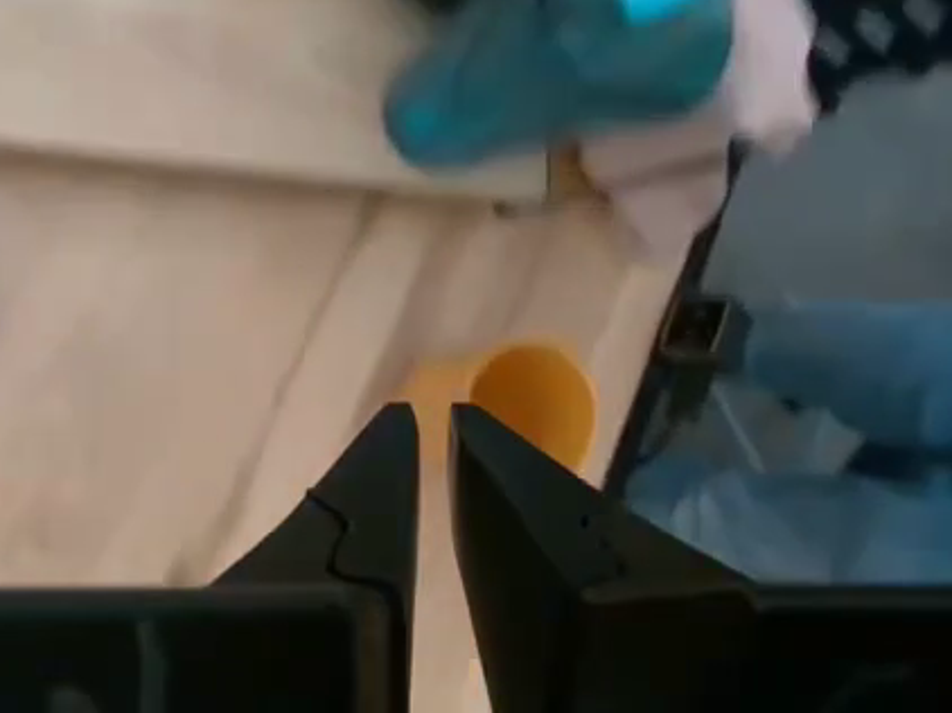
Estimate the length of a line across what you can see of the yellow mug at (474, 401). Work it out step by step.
Actual size ≈ 10.9 cm
Endpoints: (400, 396), (596, 410)
Apparent size = √((596 - 400)² + (410 - 396)²) = 196 px
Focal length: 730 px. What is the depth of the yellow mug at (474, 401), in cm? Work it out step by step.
Depth = focal length · actual size / apparent size = 730 · 10.9 / 196 = 40.6 cm
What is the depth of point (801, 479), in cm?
94.2
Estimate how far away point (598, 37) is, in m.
0.285
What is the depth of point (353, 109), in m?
0.382
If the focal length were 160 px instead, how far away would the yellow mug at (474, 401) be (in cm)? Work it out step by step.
Depth = focal length · actual size / apparent size = 160 · 10.9 / 196 = 8.9 cm
